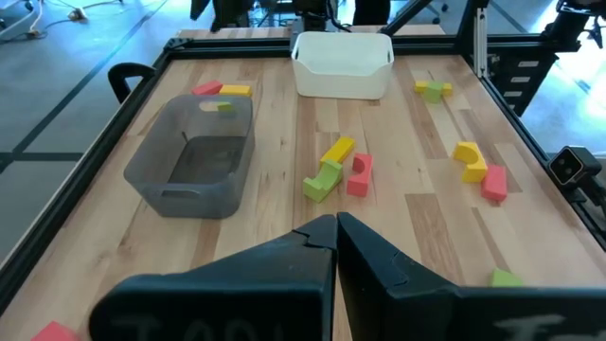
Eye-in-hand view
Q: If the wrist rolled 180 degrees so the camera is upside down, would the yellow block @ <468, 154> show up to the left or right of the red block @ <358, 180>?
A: Left
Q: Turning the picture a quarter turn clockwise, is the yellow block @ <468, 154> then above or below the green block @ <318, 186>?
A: Below
